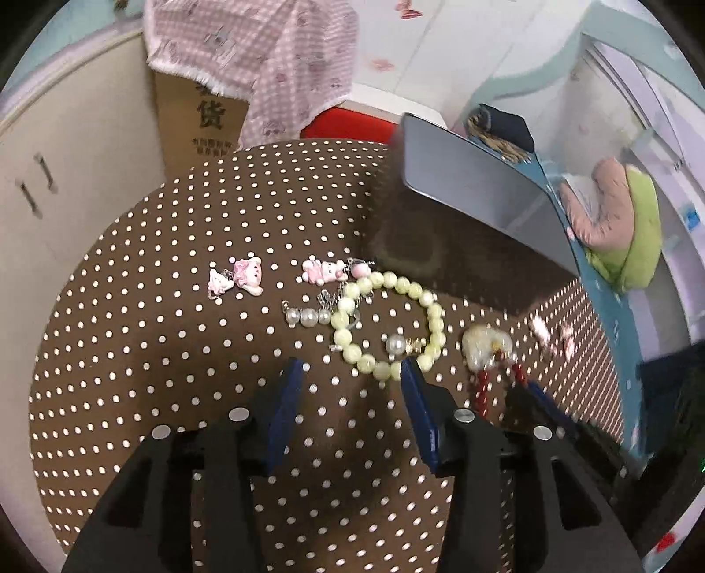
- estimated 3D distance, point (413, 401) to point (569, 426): 12.6 cm.
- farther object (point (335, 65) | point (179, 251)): Point (335, 65).
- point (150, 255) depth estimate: 13.2 cm.
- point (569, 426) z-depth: 11.8 cm.
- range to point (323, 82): 81.8 cm.
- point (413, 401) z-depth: 9.4 cm.
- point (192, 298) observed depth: 13.1 cm.
